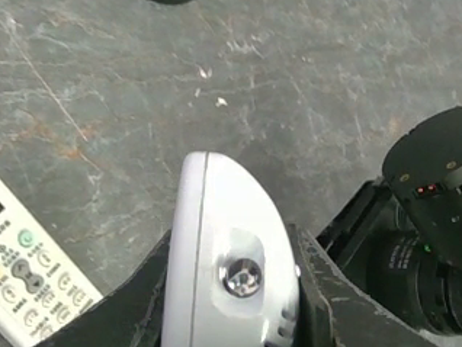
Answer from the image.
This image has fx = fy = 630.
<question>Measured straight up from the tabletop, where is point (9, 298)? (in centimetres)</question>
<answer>2.2</answer>
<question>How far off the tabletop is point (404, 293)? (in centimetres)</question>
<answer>13.3</answer>
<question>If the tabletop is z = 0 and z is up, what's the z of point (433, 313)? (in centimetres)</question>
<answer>14.8</answer>
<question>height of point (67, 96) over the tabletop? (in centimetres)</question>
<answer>0.0</answer>
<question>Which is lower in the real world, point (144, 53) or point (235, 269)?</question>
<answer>point (144, 53)</answer>
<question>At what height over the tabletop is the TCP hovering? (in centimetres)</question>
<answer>21.3</answer>
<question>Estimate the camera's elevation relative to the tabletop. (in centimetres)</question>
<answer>32.2</answer>
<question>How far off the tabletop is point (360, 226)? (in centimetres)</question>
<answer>10.5</answer>
